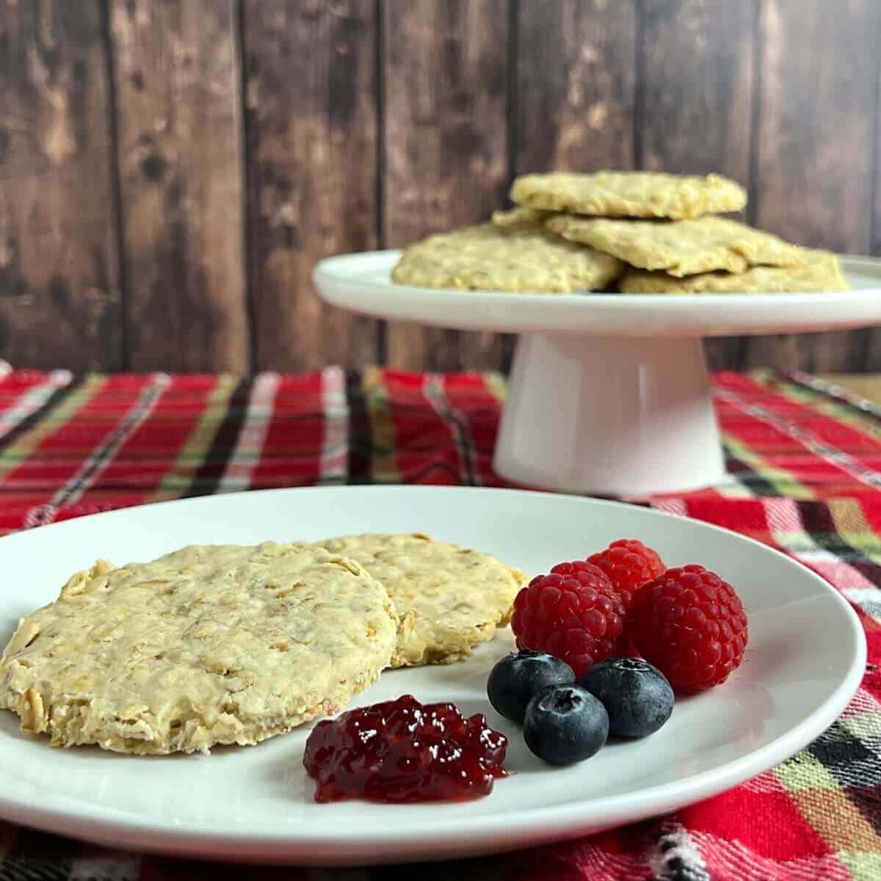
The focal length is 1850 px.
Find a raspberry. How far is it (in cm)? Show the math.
Pixel: (690, 627)
Opposite edges: (666, 571), (714, 684)
Size in the image = √((714 − 666)² + (684 − 571)²) = 123 px
True size ≈ 2.4 cm
Depth = focal length × true size / size in the image = 1850 × 2.4 / 123 = 36.1 cm
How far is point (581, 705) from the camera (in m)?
0.336
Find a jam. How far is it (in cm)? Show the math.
Pixel: (404, 754)
Opposite edges: (303, 758), (504, 752)
Size in the image = √((504 − 303)² + (758 − 752)²) = 201 px
True size ≈ 3.6 cm
Depth = focal length × true size / size in the image = 1850 × 3.6 / 201 = 33.1 cm
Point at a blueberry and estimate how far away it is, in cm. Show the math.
Pixel: (631, 695)
Opposite edges: (594, 665), (664, 722)
Size in the image = √((664 − 594)² + (722 − 665)²) = 90 px
True size ≈ 1.7 cm
Depth = focal length × true size / size in the image = 1850 × 1.7 / 90 = 34.9 cm
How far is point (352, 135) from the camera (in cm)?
74.1
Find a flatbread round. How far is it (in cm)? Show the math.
Pixel: (679, 244)
Opposite edges: (545, 225), (799, 255)
Size in the image = √((799 − 545)² + (255 − 225)²) = 256 px
True size ≈ 7.1 cm
Depth = focal length × true size / size in the image = 1850 × 7.1 / 256 = 51.3 cm
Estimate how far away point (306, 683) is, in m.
0.344
